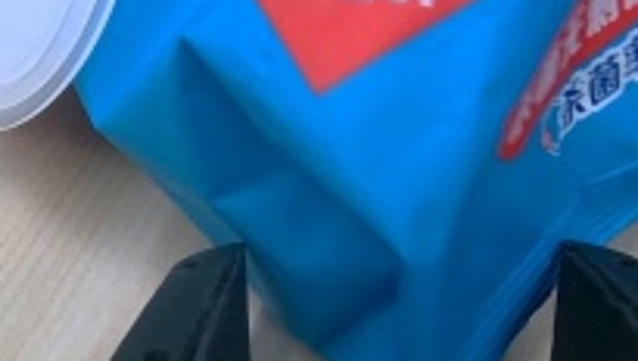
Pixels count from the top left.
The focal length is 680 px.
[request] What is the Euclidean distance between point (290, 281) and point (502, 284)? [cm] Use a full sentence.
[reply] The Euclidean distance from point (290, 281) to point (502, 284) measures 2.8 cm.
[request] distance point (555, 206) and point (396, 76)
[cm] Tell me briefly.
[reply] Straight-line distance, point (555, 206) to point (396, 76): 3.1 cm.
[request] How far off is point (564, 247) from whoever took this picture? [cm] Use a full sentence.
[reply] Point (564, 247) lies at roughly 9.0 cm from the camera.
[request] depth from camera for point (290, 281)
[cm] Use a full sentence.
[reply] Point (290, 281) has a depth from the camera of 8.9 cm.
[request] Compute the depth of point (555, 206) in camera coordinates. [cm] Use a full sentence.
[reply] The depth of point (555, 206) is 9.1 cm.
